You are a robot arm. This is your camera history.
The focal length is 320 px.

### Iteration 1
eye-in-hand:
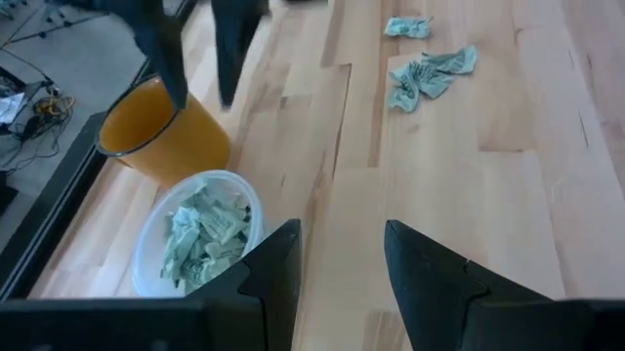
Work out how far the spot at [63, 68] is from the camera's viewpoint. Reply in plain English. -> 294.5 cm from the camera.
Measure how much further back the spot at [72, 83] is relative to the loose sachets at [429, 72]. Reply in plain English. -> About 240.8 cm further away.

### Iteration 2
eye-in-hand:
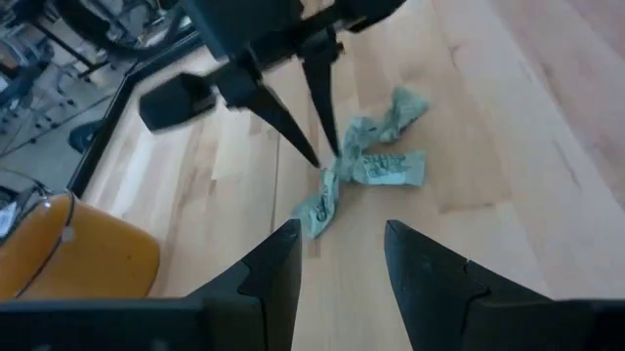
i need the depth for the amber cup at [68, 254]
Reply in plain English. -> It's 24.0 cm away.
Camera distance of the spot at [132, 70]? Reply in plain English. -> 61.0 cm or so.
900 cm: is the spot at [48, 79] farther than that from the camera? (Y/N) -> N
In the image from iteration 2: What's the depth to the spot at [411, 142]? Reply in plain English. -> That's 24.7 cm.
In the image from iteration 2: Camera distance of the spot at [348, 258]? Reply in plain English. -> Roughly 22.2 cm from the viewpoint.
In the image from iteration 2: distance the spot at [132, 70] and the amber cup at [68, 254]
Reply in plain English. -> Roughly 48.7 cm.
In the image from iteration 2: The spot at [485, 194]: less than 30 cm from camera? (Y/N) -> Y
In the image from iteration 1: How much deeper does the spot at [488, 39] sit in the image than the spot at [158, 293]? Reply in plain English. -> It's 12.1 cm farther away.
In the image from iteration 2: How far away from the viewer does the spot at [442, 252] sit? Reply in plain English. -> It's about 7.8 cm away.
